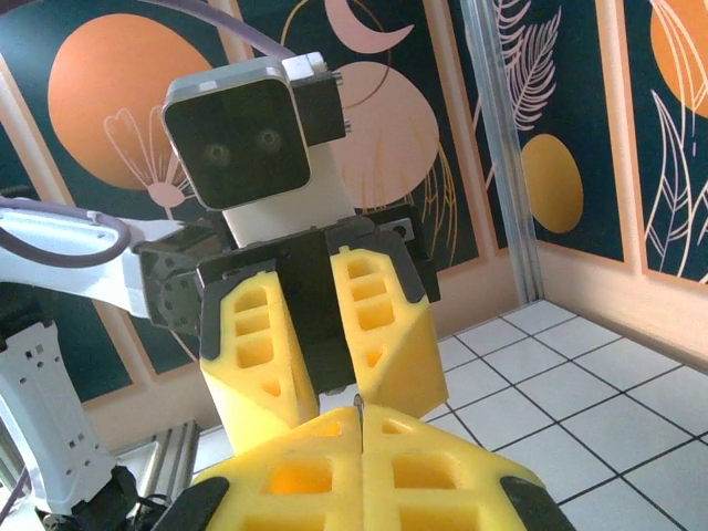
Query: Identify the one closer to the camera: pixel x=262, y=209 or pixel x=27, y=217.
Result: pixel x=262, y=209
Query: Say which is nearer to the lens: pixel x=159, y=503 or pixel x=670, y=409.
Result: pixel x=670, y=409
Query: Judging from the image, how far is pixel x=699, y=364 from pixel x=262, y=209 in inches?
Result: roughly 25.9 inches
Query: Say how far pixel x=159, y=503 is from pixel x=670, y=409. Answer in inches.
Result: roughly 26.9 inches
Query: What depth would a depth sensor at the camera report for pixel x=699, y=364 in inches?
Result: roughly 22.8 inches
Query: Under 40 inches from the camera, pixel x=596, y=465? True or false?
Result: true
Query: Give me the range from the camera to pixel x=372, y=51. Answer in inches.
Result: roughly 29.6 inches
